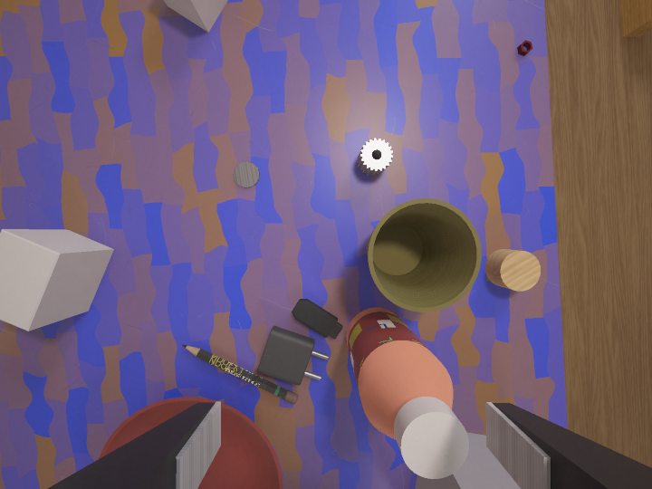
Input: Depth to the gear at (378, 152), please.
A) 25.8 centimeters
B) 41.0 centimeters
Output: A
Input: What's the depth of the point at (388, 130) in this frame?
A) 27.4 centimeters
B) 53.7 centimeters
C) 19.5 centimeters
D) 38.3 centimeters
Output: A
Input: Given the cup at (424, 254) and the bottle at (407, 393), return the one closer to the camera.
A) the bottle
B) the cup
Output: A
